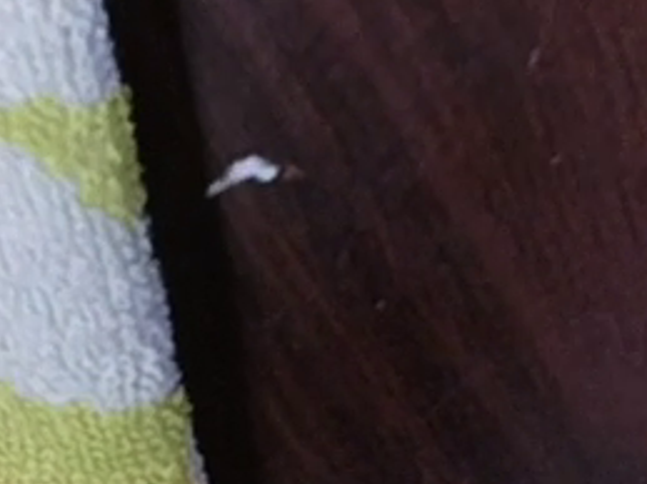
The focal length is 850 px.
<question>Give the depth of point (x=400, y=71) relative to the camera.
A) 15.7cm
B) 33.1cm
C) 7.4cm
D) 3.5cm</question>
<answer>C) 7.4cm</answer>
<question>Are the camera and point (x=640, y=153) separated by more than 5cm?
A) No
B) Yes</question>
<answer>B) Yes</answer>
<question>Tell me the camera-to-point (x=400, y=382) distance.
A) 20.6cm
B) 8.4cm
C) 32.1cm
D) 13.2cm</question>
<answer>B) 8.4cm</answer>
